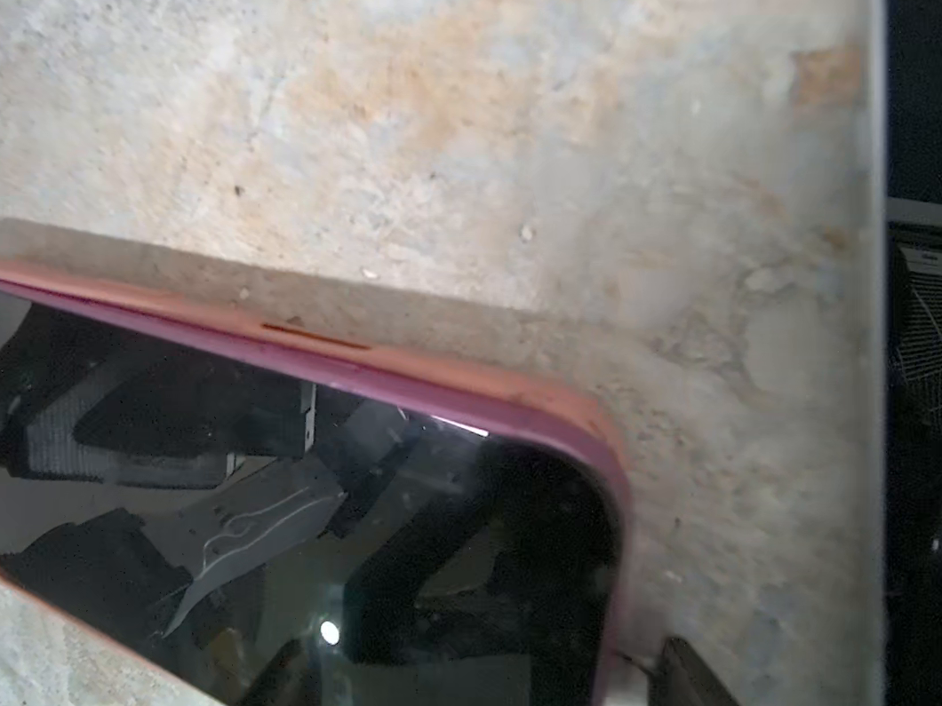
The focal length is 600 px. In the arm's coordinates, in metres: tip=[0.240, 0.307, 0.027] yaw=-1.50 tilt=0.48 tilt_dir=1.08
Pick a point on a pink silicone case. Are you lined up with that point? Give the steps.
Pink silicone case: pixel (506, 390)
Spot straight below the gripper: (465, 676)
Gap right in the picture ≈ 0.005 m
Gap up in the picture ≈ 0.043 m
Picture right, in the arm's axes = (cos(yaw), sin(yaw)) = (cos(-1.50), sin(-1.50)) = (0.071, -0.997)
Picture up, in the arm's axes = (-sin(yaw), cos(yaw)) = (0.997, 0.071)
Move = gap right * picture right + gap up * picture up = 0.005 * (0.071, -0.997) + 0.043 * (0.997, 0.071) = (0.043, -0.002) m
New position = tip + move = (0.240, 0.307) + (0.043, -0.002) = (0.283, 0.305) m
Length of the move = sqrt(0.043^2 + (-0.002)^2) = 0.043 m
Lined up (within 0.02 m)? 0.043 >= 0.02, so no
